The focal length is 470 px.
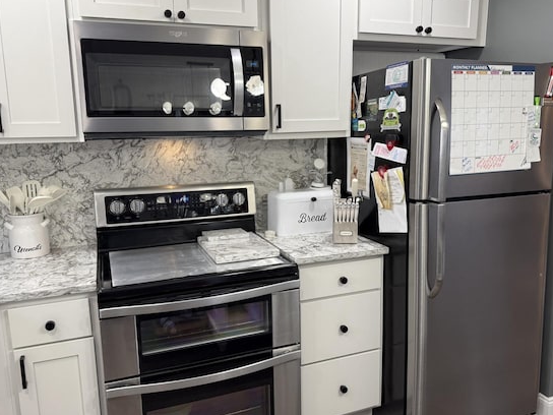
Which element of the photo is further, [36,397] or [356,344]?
[356,344]

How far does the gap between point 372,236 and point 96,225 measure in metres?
1.32

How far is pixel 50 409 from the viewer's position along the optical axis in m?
1.80

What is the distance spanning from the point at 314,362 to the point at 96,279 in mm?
1020

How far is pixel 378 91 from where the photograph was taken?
2.14m

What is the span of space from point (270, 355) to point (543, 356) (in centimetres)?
141

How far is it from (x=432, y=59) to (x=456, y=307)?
106 cm

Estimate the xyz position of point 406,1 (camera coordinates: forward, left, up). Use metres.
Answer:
(2.29, -0.63, 1.01)

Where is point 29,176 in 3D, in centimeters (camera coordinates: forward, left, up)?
(221, 114, 14)

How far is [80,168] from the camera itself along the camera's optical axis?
227cm

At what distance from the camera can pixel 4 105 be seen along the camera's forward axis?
186 centimetres

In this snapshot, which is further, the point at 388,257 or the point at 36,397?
the point at 388,257

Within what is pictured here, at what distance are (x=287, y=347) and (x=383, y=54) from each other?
1.71m

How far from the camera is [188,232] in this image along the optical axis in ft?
7.59

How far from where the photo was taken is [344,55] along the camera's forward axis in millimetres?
2249

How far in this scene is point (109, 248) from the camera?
7.24ft

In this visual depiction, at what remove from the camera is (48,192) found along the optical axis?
6.92 feet

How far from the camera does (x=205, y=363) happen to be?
1856 millimetres

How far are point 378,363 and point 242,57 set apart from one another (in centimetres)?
156

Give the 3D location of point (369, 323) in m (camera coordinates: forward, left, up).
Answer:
(2.23, -0.44, -0.55)

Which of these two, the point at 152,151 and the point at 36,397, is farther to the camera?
the point at 152,151
